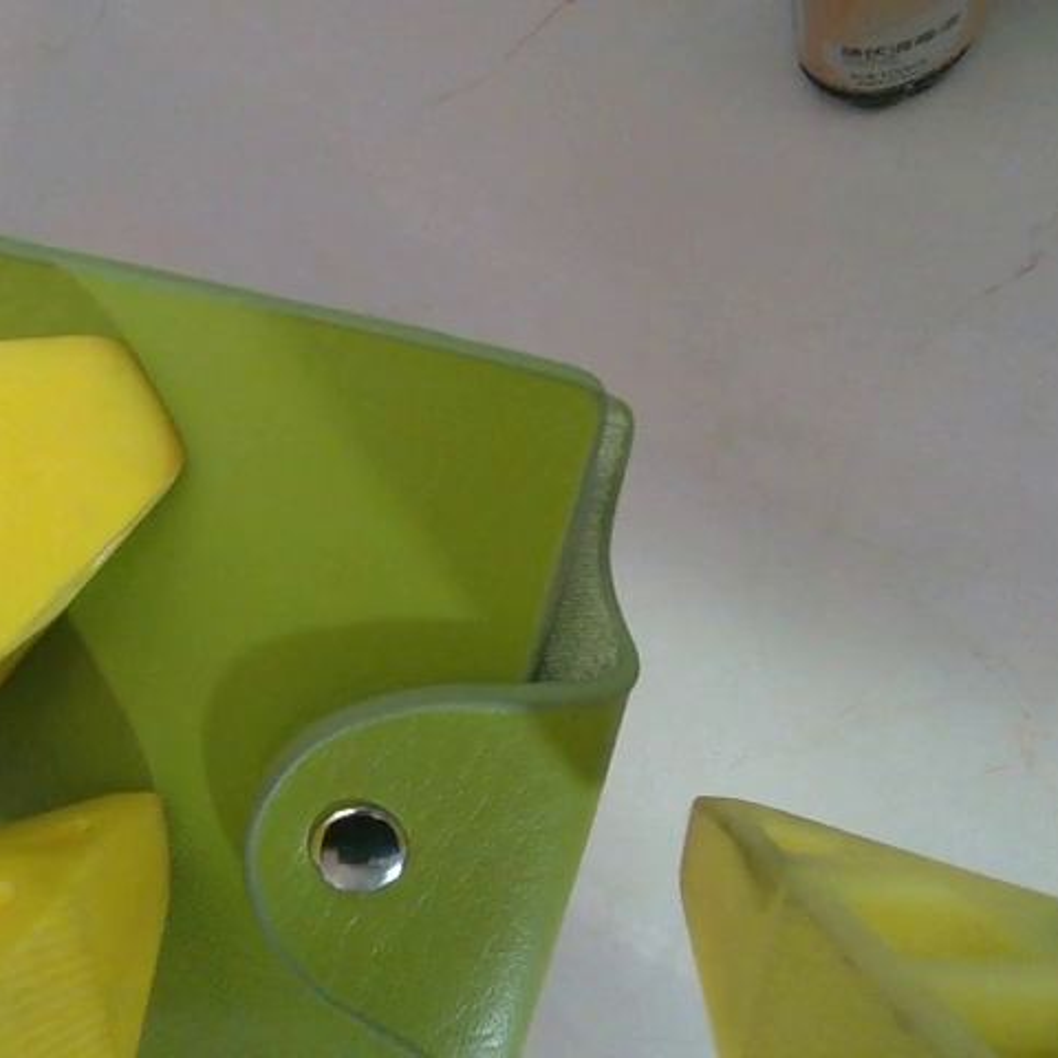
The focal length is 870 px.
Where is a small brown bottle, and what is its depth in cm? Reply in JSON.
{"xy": [873, 54], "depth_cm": 20.6}
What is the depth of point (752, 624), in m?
0.240
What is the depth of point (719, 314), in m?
0.248
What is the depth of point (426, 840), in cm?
8.0
